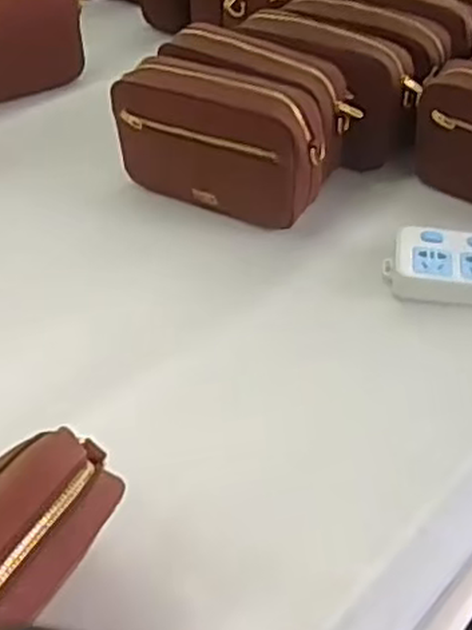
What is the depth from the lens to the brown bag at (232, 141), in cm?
72.7
